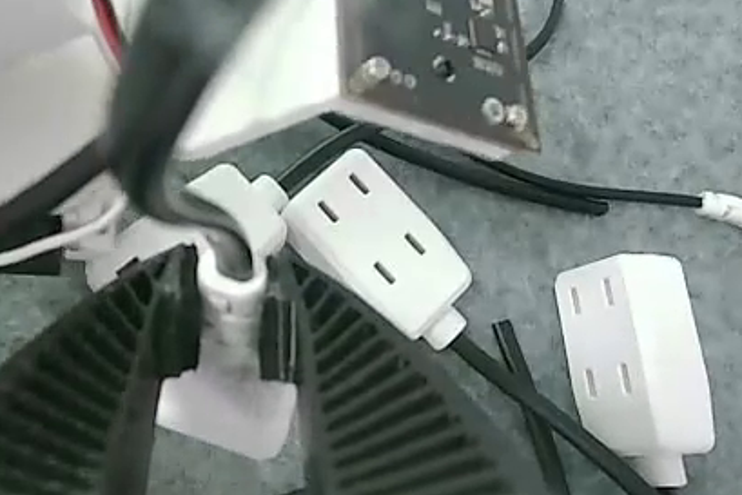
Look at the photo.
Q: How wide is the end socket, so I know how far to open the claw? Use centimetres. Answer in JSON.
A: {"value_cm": 3.4}
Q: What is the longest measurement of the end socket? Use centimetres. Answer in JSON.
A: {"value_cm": 5.9}
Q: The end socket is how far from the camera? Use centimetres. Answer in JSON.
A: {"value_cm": 21.0}
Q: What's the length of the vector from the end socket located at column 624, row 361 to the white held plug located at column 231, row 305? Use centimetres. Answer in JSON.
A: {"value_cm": 13.4}
